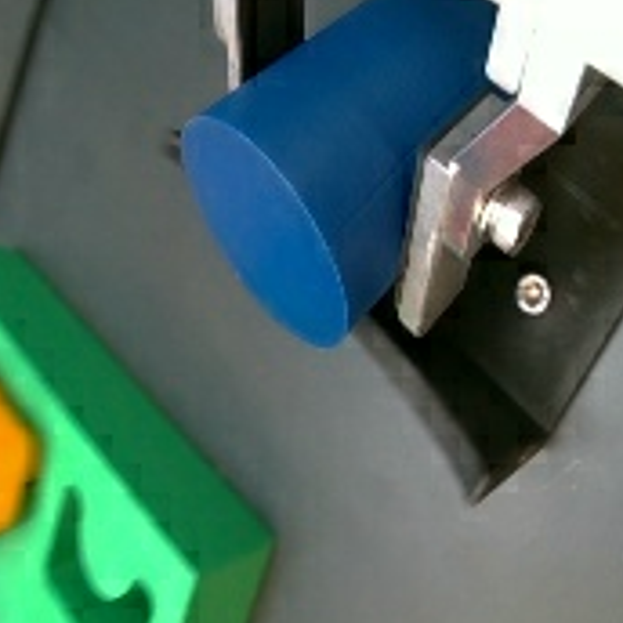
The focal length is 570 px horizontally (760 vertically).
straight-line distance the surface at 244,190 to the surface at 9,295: 224 millimetres.
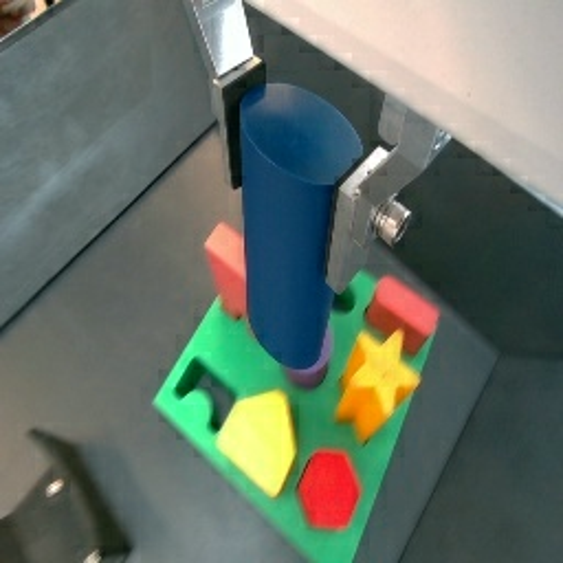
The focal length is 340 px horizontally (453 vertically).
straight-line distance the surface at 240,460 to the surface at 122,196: 364 millimetres.
